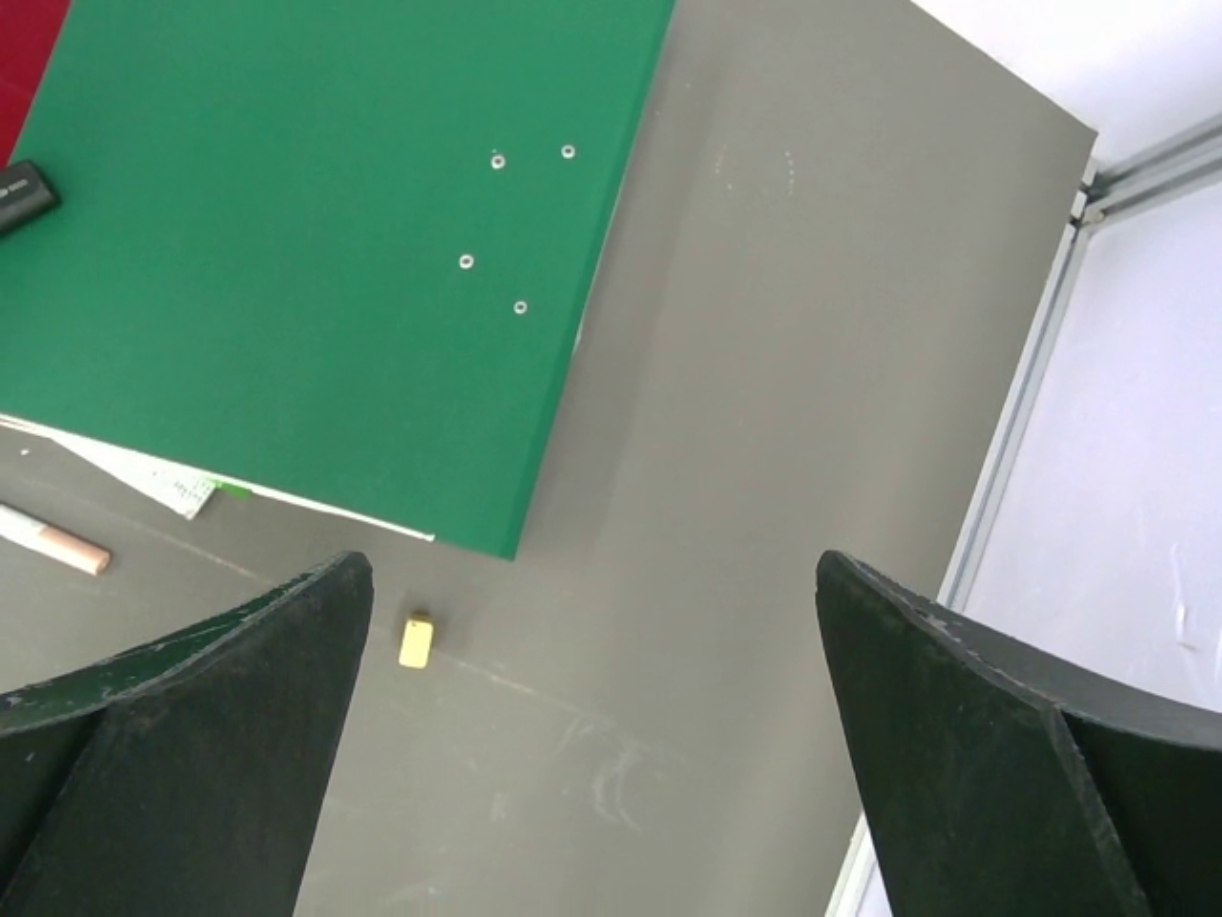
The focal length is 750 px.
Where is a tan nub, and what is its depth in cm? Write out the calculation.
Location: (415, 640)
Edge pixels: (409, 668), (423, 612)
Apparent span = √((423 − 409)² + (668 − 612)²) = 58 px
Physical span ≈ 2.8 cm
Distance from the camera = focal length × physical span ÷ apparent span = 750 × 2.8 ÷ 58 = 36.2 cm
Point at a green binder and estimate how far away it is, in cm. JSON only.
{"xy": [327, 230], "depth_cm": 35.4}
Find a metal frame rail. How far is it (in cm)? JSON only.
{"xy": [1032, 383], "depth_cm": 53.9}
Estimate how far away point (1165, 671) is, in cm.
39.3
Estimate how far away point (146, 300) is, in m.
0.35
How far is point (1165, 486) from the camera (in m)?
0.44
